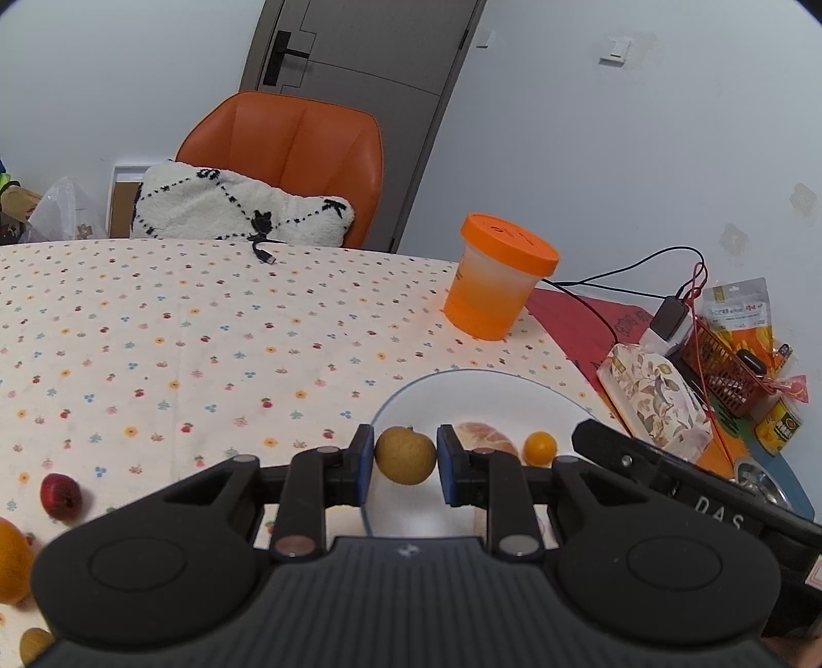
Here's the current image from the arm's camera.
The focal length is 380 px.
Question: If the photo is rotated 180 degrees, on which side of the small tan fruit seen at (404, 453) does the orange citrus fruit seen at (540, 446) appear, right or left?
Answer: Left.

Question: Filling the blank in 'the small tan fruit seen at (404, 453) is to the ___ of the orange citrus fruit seen at (540, 446)', which word makes it false, right or left?
Answer: Right.

Question: Would the small tan fruit seen at (404, 453) take up less of the picture if it were relocated to the orange citrus fruit seen at (540, 446)'s position?
Answer: Yes.

